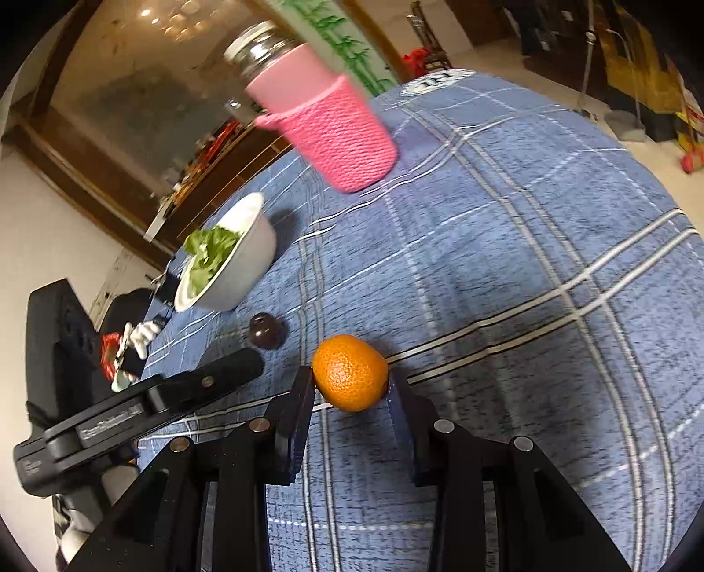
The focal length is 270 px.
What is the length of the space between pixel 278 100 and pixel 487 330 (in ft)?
0.716

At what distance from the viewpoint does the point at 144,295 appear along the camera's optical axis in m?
1.276

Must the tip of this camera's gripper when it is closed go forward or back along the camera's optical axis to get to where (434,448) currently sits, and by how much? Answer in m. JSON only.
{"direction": "back", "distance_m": 0.063}

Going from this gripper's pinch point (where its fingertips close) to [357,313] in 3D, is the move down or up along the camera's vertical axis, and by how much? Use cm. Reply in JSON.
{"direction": "up", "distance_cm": 3.1}

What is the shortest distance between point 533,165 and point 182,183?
1.412 metres

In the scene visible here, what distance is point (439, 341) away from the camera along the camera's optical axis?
127 mm

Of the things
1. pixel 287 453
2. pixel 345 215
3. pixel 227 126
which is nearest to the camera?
pixel 287 453

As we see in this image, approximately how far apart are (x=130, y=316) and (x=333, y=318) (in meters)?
1.534

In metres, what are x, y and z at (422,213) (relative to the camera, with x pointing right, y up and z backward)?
(0.051, 0.062, -0.174)

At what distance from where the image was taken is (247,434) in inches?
2.64

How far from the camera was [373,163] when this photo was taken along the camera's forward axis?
0.215 m

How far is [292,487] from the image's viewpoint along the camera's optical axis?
0.425 ft

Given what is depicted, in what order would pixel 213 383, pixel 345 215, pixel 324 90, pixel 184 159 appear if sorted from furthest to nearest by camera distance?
pixel 184 159, pixel 345 215, pixel 324 90, pixel 213 383

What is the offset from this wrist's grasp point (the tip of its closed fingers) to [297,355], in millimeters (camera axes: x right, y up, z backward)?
(-35, 1, -52)

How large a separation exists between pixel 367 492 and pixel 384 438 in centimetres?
2.9

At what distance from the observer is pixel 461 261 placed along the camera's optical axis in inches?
5.48

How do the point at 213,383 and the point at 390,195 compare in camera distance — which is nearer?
the point at 213,383

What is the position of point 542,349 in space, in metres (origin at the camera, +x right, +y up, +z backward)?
(0.083, -0.020, -0.093)

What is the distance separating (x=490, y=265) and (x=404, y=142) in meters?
0.172

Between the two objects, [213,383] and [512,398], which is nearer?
[512,398]

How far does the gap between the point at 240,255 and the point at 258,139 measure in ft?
3.014

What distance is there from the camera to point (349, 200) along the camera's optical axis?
0.792 ft

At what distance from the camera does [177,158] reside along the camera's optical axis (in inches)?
41.12

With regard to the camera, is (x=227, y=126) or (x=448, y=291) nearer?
(x=448, y=291)

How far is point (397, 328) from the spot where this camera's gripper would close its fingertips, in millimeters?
39

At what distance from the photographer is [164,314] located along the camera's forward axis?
40.9 centimetres

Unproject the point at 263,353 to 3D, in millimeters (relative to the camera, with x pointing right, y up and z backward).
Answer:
(-67, -39, -205)
